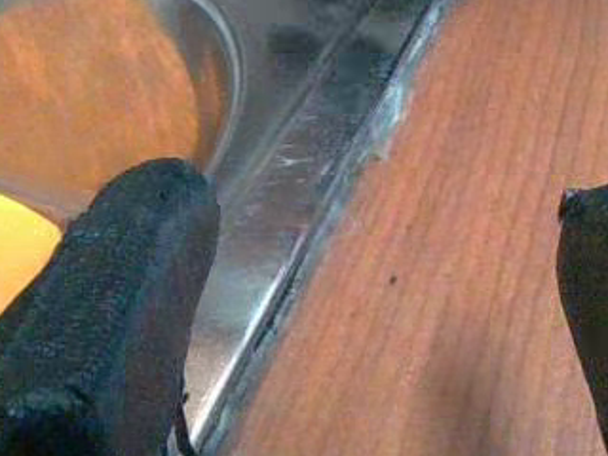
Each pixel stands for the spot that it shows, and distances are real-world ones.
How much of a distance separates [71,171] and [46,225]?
1.25 inches

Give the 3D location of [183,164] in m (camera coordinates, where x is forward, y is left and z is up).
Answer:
(0.102, 0.016, 0.009)

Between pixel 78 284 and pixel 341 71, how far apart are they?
0.15m

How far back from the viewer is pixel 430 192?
0.604 ft

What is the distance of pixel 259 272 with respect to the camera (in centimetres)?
16.2

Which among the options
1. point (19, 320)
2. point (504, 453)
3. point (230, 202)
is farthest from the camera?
point (230, 202)

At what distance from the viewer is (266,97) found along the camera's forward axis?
0.20 metres

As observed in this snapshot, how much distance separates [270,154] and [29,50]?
0.18m

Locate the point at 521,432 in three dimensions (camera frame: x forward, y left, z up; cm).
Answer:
(14.2, -4.0, -3.7)

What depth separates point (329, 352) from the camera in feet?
0.51

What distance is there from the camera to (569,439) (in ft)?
0.46

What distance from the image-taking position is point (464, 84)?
0.21m

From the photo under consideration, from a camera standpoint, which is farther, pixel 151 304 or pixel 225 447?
pixel 225 447

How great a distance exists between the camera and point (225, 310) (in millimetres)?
156

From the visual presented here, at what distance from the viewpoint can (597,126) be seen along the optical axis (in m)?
0.20

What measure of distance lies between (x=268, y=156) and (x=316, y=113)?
0.02 meters

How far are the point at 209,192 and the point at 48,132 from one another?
0.894 ft

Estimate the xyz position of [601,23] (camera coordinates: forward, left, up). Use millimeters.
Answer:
(231, -93, 63)

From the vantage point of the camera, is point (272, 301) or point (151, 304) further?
point (272, 301)

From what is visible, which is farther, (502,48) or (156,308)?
(502,48)

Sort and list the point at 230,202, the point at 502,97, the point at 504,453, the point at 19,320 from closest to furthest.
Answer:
the point at 19,320 → the point at 504,453 → the point at 230,202 → the point at 502,97

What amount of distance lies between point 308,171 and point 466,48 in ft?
0.25

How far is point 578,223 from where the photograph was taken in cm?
9.9
